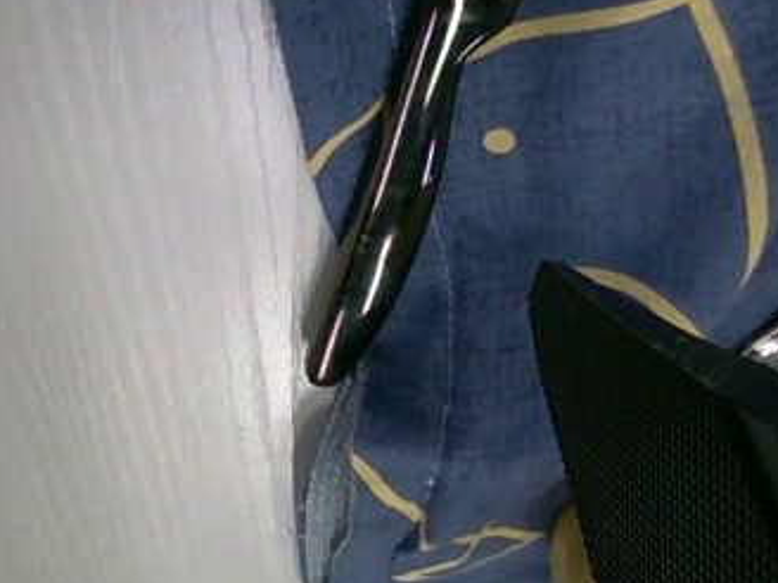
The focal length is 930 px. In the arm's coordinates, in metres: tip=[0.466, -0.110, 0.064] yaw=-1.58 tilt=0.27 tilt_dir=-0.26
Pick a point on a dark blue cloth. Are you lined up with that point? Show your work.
Dark blue cloth: pixel (646, 141)
Going straight down, the gripper lands at: (240, 117)
Offset right in the picture ≈ 0.082 m
Offset up in the picture ≈ -0.003 m
Picture right, in the arm's axes = (cos(yaw), sin(yaw)) = (cos(-1.58), sin(-1.58)) = (-0.009, -1.000)
Picture up, in the arm's axes = (-sin(yaw), cos(yaw)) = (1.000, -0.009)
Move = offset right × picture right + offset up × picture up = 0.082 × (-0.009, -1.000) + (-0.003) × (1.000, -0.009) = (-0.004, -0.082) m
Goal = tip + move = (0.466, -0.110) + (-0.004, -0.082) = (0.462, -0.192) m
Length of the move = √((-0.004)² + (-0.082)²) = 0.082 m
Lined up (within 0.02 m)? 0.082 ≥ 0.02, so no
